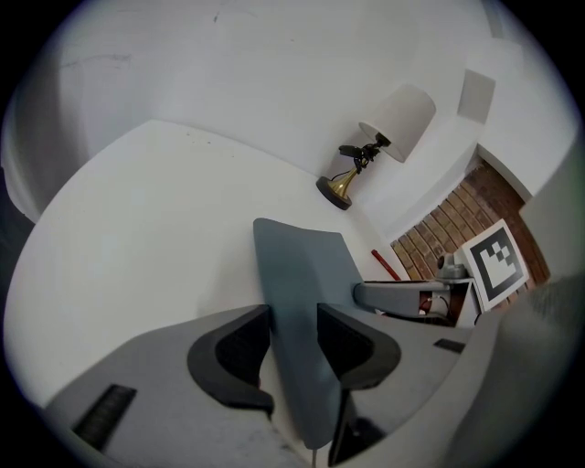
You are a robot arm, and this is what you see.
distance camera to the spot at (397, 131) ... 22.4 cm.
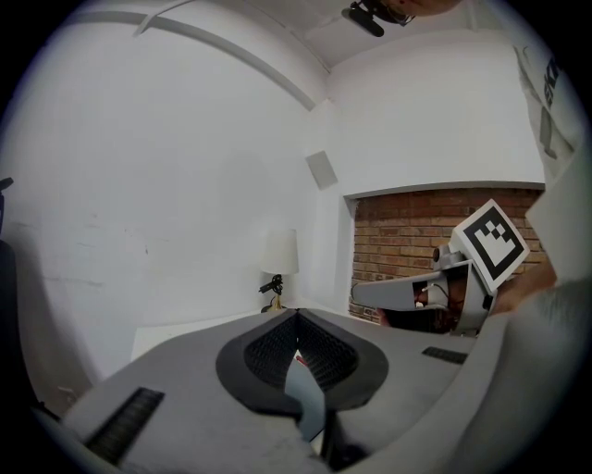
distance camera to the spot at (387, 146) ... 69.0 cm.
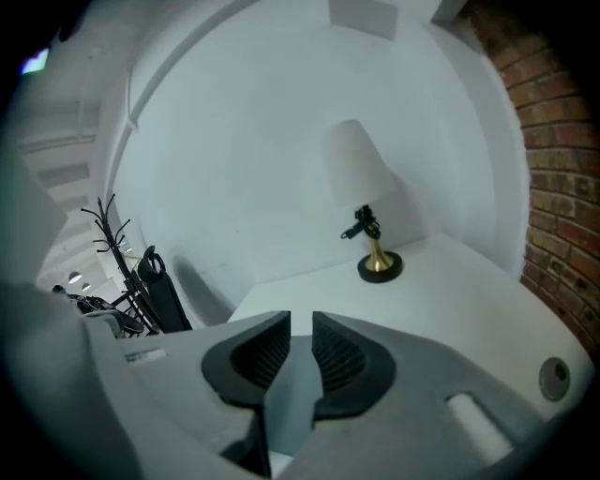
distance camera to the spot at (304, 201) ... 47.2 cm.
